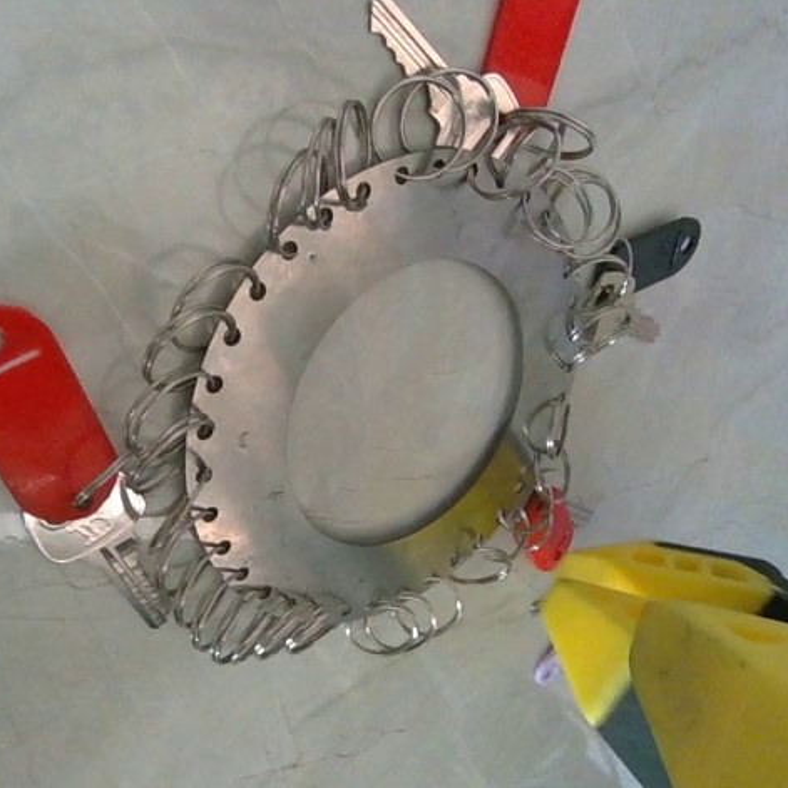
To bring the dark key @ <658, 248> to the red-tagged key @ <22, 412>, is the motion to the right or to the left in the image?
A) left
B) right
A
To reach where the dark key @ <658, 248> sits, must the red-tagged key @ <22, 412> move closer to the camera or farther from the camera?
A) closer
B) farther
B
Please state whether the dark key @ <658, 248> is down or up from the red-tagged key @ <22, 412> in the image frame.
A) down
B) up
B
